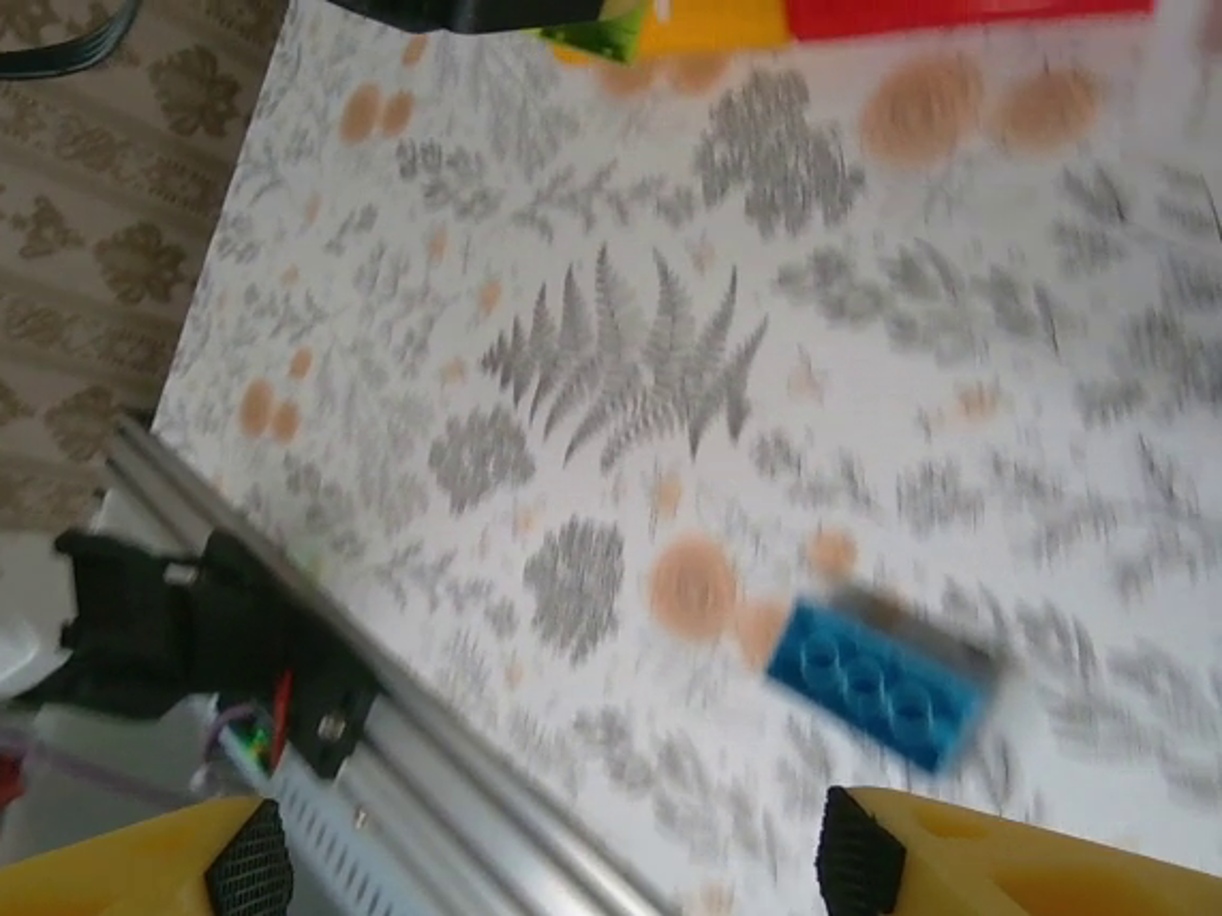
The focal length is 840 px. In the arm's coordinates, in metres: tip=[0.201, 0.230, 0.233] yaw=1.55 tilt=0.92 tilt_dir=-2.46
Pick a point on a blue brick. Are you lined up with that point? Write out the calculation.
Blue brick: pixel (919, 707)
Where the gripper would land if it went straight down: (1006, 737)
Error right in the image: about -0.018 m
Error up in the image: about 0.011 m
Image right, in the arm's axes = (cos(yaw), sin(yaw)) = (cos(1.55), sin(1.55)) = (0.021, 1.000)
Image up, in the arm's axes = (-sin(yaw), cos(yaw)) = (-1.000, 0.021)
Move = error right * image right + error up * image up = -0.018 * (0.021, 1.000) + 0.011 * (-1.000, 0.021) = (-0.011, -0.018) m
Target = tip + move = (0.201, 0.230) + (-0.011, -0.018) = (0.190, 0.212) m
Length of the move = sqrt((-0.011)^2 + (-0.018)^2) = 0.021 m
Lined up (within 0.02 m)? 0.021 >= 0.02, so no
